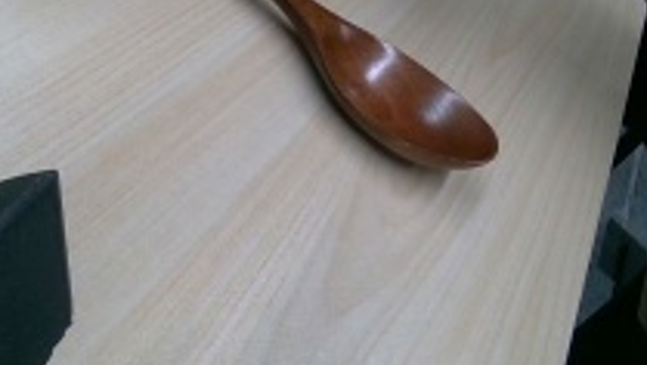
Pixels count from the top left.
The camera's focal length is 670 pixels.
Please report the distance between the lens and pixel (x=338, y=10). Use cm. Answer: 24.1 cm.
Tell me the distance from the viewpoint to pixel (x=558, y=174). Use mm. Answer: 258 mm.
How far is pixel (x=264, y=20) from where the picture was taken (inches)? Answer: 8.5 in.
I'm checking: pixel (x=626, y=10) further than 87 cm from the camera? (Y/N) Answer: N.
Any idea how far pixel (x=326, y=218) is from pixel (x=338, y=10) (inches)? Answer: 3.6 in.
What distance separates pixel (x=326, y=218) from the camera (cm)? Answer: 18.5 cm.
